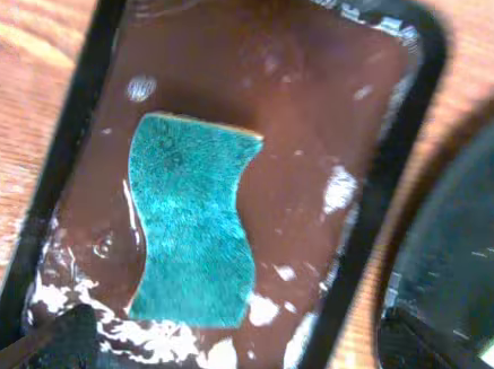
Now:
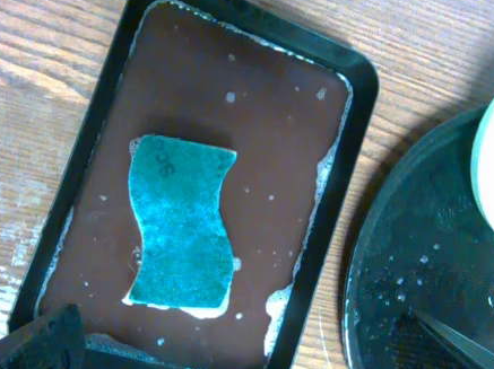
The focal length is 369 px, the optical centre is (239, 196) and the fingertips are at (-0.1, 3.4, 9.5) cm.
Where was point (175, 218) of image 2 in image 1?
[184, 219]
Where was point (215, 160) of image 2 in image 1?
[234, 148]
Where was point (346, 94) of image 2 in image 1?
[404, 63]
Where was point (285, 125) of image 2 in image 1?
[324, 103]
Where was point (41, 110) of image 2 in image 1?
[19, 77]
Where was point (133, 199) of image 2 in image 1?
[135, 193]
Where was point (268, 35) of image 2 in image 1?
out of view
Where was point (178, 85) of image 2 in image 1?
[189, 47]
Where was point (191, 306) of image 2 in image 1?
[203, 322]
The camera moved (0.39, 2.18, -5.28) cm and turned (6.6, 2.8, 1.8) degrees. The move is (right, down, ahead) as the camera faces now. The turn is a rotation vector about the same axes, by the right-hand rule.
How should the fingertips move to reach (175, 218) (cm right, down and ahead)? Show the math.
In image 1: (184, 219)
Lens distortion: small
With the camera's turn undone = (184, 219) rotated by (-6.6, -2.8, -1.8) degrees = (166, 265)
Shift in y = 265 - 218 = 47 px
Pixels from centre = 265 - 196 = 69 px
Depth = (focal length × move down - pixels from centre × move ahead) / shift = (369 × 2.18 - 69 × (-5.28)) / 47 = (804.42 - (-364.32)) / 47 = 1168.74 / 47 = 24.9 cm
Right of the camera = (x - centre x) × depth / focal length = (175 - 239) × 24.9 / 369 = -4.3 cm
Down from the camera = (y - centre y) × depth / focal length = (218 - 196) × 24.9 / 369 = 1.5 cm
From the fingertips = (right, down, depth) - fingertips = (-4.3, 1.5, 24.9) - (-0.1, 3.4, 9.5) = (-4.2, -1.9, 15.4) cm
Between the fingers? no
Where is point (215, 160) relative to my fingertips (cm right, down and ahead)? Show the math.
In image 1: (234, 148)
Lens distortion: small
With the camera's turn undone = (234, 148) rotated by (-6.6, -2.8, -1.8) degrees = (215, 191)
Shift in y = 191 - 160 = 31 px
Pixels from centre = 191 - 196 = -5 px
Depth = (focal length × move down - pixels from centre × move ahead) / shift = (369 × 2.18 - (-5) × (-5.28)) / 31 = (804.42 - 26.4) / 31 = 778.02 / 31 = 25.1 cm
Right of the camera = (x - centre x) × depth / focal length = (215 - 239) × 25.1 / 369 = -1.6 cm
Down from the camera = (y - centre y) × depth / focal length = (160 - 196) × 25.1 / 369 = -2.4 cm
From the fingertips = (right, down, depth) - fingertips = (-1.6, -2.4, 25.1) - (-0.1, 3.4, 9.5) = (-1.5, -5.8, 15.6) cm
Between the fingers? no
